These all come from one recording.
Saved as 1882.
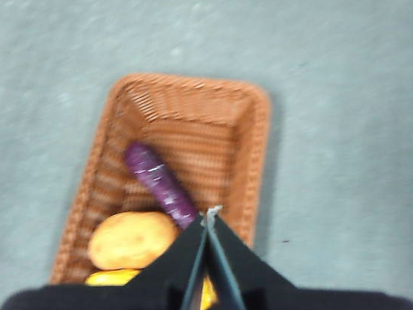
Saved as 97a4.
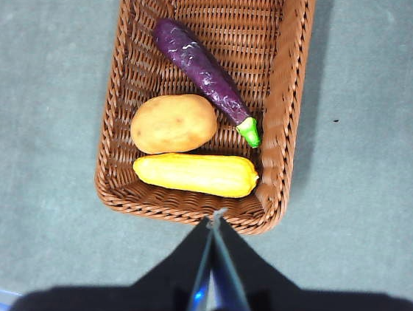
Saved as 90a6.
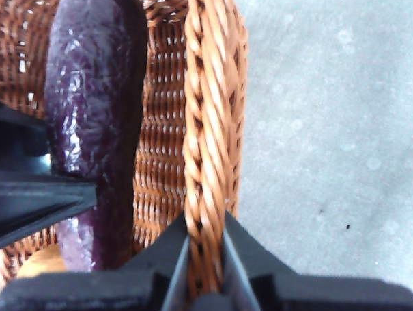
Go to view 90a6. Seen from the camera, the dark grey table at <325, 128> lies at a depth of twenty-nine centimetres.
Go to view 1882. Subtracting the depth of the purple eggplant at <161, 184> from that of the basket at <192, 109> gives six centimetres.
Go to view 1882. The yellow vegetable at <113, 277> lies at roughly thirty-five centimetres from the camera.
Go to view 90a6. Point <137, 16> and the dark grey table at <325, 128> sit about twenty-two centimetres from each other.
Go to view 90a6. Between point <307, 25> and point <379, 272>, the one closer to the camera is point <379, 272>.
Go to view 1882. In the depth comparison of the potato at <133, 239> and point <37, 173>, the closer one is the potato at <133, 239>.
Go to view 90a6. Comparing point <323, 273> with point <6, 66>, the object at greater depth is point <323, 273>.
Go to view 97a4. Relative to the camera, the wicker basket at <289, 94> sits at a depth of thirty-one centimetres.
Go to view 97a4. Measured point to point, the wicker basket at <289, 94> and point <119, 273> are twenty-eight centimetres apart.
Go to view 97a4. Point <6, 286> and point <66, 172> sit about sixteen centimetres from each other.
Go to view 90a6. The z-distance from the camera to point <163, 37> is twenty centimetres.
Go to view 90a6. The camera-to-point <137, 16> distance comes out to thirteen centimetres.
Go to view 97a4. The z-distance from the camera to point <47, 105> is forty-four centimetres.
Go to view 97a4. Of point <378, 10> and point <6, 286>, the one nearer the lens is point <378, 10>.
